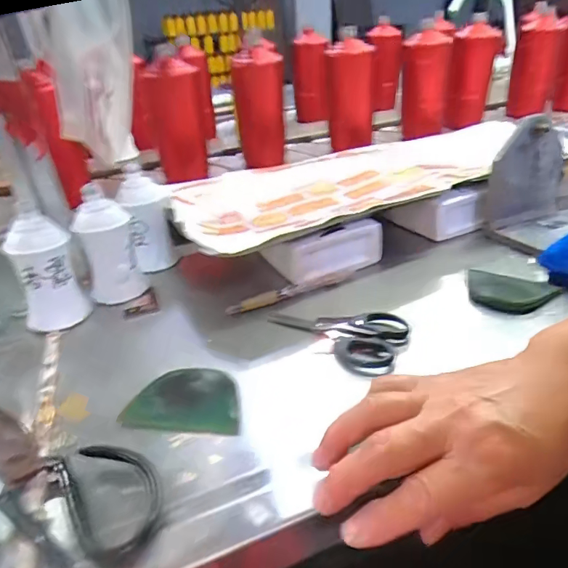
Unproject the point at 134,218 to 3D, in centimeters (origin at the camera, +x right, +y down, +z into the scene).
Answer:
(-16.5, -7.2, 49.3)

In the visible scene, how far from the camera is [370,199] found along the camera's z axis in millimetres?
524

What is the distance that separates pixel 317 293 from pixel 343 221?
77 mm

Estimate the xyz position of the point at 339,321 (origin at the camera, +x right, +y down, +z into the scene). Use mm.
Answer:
(50, 34, 402)

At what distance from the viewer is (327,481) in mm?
233

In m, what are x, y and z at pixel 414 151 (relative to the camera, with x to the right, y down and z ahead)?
(0.219, -0.223, 0.751)

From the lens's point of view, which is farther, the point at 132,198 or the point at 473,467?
the point at 132,198

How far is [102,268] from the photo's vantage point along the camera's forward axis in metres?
0.462

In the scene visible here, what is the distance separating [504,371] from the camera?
0.251 m

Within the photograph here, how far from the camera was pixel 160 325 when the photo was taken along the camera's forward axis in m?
0.430

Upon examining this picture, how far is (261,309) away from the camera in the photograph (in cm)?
43.3

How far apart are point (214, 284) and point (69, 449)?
11.25 inches

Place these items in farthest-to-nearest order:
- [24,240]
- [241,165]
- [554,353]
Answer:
[241,165], [24,240], [554,353]

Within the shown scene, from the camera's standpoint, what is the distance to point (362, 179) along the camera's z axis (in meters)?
0.568

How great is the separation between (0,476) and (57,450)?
0.035 metres

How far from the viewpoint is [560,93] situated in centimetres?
100.2

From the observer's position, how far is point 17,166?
0.428 meters

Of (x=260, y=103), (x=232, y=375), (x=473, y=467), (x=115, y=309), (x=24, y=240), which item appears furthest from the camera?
(x=260, y=103)

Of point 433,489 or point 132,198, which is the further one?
point 132,198

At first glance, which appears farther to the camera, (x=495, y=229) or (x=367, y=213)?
(x=495, y=229)

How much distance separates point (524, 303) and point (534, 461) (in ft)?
0.709

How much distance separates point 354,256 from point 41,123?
1.105 feet

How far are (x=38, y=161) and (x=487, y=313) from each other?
1.483 ft
